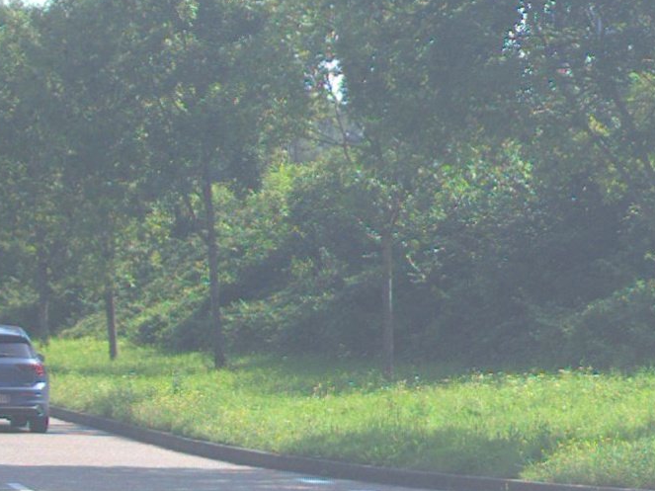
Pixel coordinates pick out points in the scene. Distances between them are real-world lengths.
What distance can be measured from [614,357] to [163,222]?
31.6m

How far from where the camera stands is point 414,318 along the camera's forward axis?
51.0 metres

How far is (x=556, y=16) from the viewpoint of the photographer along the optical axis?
3480 cm

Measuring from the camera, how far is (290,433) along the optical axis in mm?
37938

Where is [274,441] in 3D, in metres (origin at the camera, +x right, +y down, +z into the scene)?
(-0.60, 2.21, 38.59)

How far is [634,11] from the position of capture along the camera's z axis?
3362 centimetres

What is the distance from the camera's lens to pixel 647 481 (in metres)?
30.2

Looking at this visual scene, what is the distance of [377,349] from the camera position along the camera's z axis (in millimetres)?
58618

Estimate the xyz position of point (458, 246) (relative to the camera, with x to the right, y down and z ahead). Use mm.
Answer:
(2237, 13, 57972)

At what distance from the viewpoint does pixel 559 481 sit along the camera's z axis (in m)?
31.3

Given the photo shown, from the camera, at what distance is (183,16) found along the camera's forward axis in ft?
211

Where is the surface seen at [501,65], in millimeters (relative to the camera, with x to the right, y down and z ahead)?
(1786, -1834, 34807)

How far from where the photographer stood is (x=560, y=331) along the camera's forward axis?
52895mm

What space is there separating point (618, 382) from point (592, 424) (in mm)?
4596
